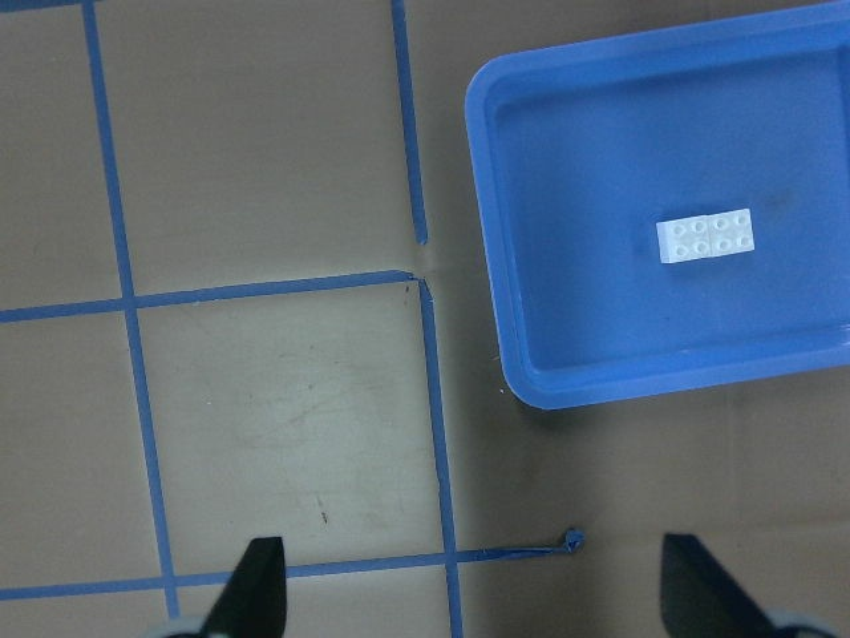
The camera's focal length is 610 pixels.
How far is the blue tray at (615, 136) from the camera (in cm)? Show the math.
Physical span: about 26.6 cm
Edge pixels: (653, 32), (706, 384)
Apparent span = sqrt((706 - 653)^2 + (384 - 32)^2) = 356 px
Distance from the camera = focal length * physical span / apparent span = 610 * 26.6 / 356 = 45.6 cm
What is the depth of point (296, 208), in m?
0.50
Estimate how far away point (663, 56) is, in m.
0.46
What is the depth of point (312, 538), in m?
0.52
